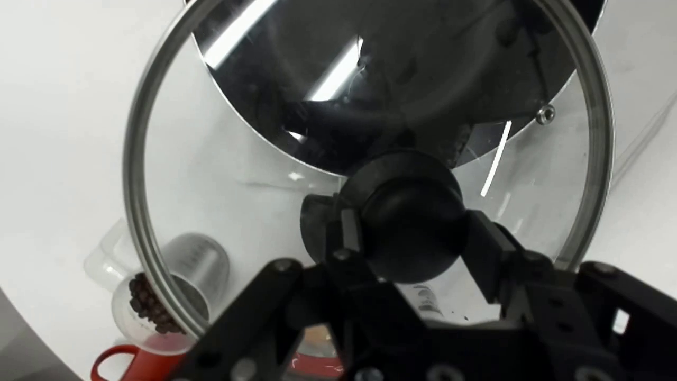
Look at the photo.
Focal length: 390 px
### I'd like the distance from the camera to the point at 258,161. [mm]
361

### Distance between the point at 576,298 and the point at 258,161 please
[mm]
300

### Need depth of the lid at 254,207 from the camera. [mm]
377

### How far away from the viewer does the point at 27,220 sit? [mm]
387

### Compare the point at 177,101 with the point at 557,338: which one is closer to the camera?
point at 557,338

### Please verify whether the lens is less than 100mm from the point at 137,78. Yes or no?
no

### How far apart are the lid at 254,207 and the point at 137,78 in real space, point to point? [mm]
153

